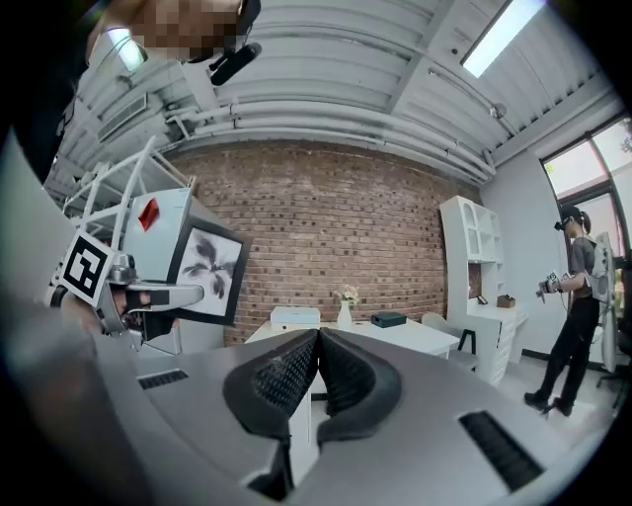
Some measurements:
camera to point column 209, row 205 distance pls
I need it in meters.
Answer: 1.251m from the camera.
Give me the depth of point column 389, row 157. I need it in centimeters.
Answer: 155.5cm or so.
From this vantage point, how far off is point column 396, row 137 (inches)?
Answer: The depth is 50.2in.
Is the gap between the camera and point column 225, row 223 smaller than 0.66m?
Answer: No.
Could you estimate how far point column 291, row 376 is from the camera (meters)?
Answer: About 0.072m.
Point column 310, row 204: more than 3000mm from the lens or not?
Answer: No.
